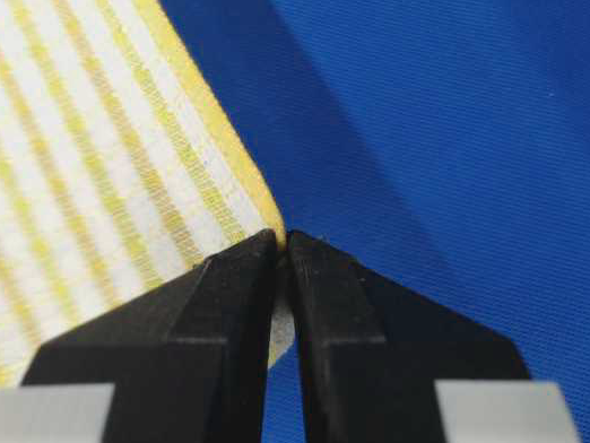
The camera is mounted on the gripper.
### Which one is closer to the lens, the spot at (136,430) or the spot at (563,269), in this image?
Looks like the spot at (136,430).

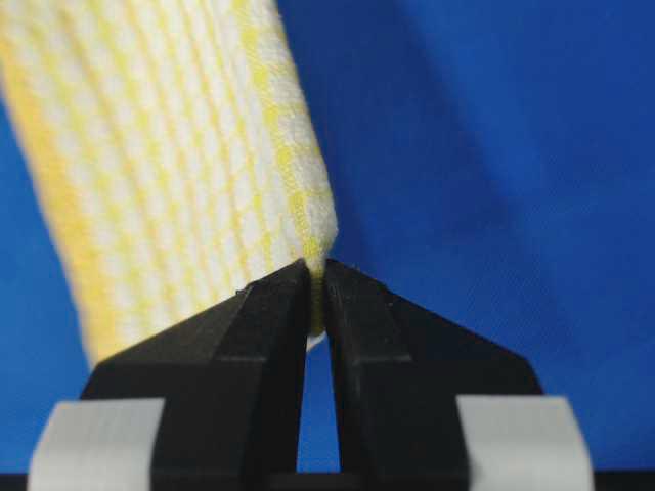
### Which one is closer to the lens, the spot at (441,328) or the spot at (314,47), in this image?
Looks like the spot at (441,328).

